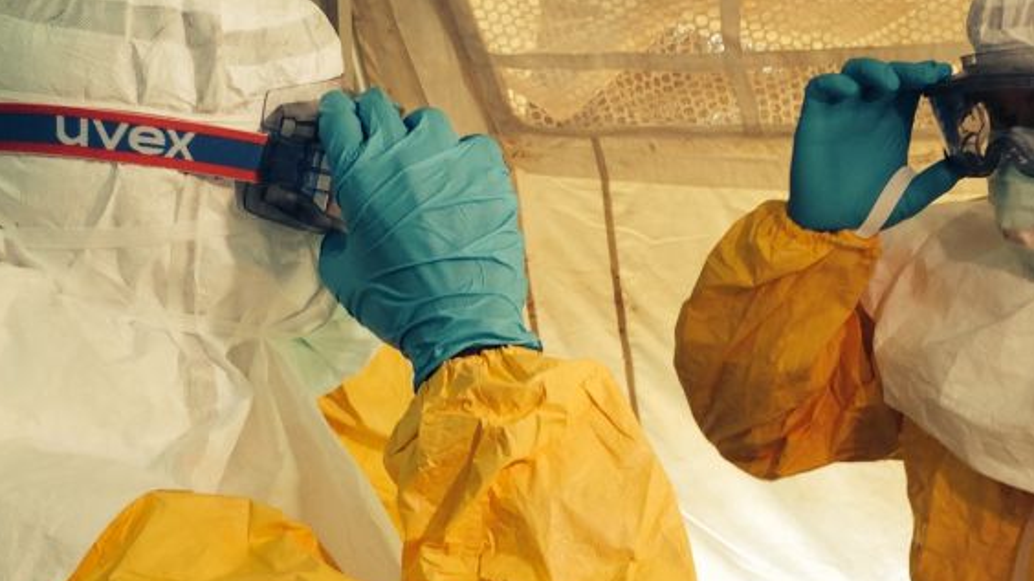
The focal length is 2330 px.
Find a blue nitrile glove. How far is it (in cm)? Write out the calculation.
Pixel: (422, 231)
Opposite edges: (360, 94), (475, 349)
Size in the image = sqrt((475 - 360)^2 + (349 - 94)^2) = 280 px
Physical size ≈ 18.3 cm
Depth = focal length * physical size / size in the image = 2330 * 18.3 / 280 = 152.3 cm
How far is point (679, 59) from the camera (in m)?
2.551
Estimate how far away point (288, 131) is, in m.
1.538
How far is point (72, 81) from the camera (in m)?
1.486
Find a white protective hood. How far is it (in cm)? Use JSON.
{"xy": [77, 336], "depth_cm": 147.9}
